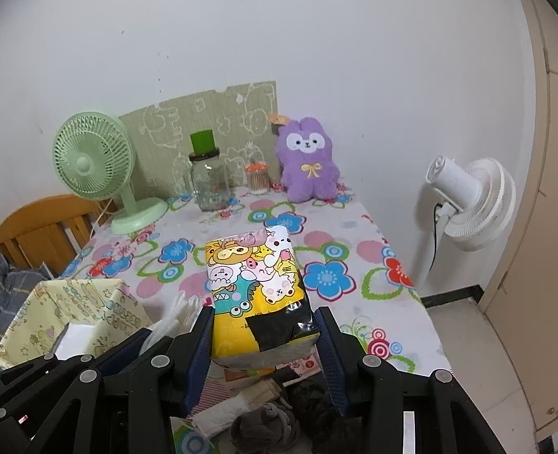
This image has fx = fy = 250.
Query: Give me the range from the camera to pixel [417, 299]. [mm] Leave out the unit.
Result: 300
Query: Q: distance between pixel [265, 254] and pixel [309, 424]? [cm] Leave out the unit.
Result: 16.4
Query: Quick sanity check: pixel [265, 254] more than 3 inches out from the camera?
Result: yes
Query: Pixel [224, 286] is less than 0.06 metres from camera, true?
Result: no
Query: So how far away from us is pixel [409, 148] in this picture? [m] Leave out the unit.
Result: 0.666
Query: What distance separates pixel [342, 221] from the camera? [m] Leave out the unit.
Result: 0.488
